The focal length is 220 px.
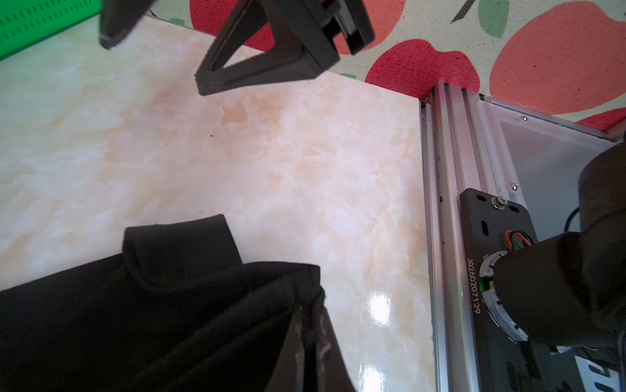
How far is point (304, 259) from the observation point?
18.2cm

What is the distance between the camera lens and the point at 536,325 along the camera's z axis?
149 mm

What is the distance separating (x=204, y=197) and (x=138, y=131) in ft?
0.34

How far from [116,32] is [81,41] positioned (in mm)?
314

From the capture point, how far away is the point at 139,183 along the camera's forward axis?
7.65 inches

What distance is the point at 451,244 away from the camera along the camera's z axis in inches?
8.23

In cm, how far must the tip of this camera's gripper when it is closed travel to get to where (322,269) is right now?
8.4

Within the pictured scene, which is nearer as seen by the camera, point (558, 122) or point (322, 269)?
point (322, 269)

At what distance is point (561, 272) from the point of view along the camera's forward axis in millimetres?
134

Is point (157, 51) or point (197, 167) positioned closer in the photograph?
point (197, 167)

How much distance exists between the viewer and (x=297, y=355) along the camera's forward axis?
0.222 ft

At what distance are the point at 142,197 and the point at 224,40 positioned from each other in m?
0.14

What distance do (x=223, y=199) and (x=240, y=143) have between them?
66 mm

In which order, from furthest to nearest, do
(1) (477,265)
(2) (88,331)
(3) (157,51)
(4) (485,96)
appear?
(4) (485,96), (3) (157,51), (1) (477,265), (2) (88,331)

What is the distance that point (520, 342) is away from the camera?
0.16 metres

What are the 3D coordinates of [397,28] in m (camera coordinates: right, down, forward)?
(0.131, -0.229, 0.327)

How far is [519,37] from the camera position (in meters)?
0.30

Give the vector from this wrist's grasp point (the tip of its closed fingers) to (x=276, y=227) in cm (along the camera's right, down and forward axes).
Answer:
(-2.9, -2.2, 9.7)

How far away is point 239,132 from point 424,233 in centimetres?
21.5

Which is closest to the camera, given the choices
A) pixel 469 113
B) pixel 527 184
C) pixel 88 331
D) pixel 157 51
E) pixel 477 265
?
pixel 88 331

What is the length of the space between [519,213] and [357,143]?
0.18 metres

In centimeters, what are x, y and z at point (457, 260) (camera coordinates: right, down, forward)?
(13.5, 5.8, 19.9)

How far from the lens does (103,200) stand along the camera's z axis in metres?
0.18

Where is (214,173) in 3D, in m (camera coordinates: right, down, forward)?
(-0.092, -0.016, 0.211)

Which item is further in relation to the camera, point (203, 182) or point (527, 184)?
point (527, 184)

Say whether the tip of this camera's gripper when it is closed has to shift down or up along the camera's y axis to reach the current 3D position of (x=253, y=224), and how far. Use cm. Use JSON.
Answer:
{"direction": "up", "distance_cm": 2.4}

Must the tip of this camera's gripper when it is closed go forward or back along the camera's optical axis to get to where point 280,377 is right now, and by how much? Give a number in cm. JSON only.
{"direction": "back", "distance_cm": 3.5}
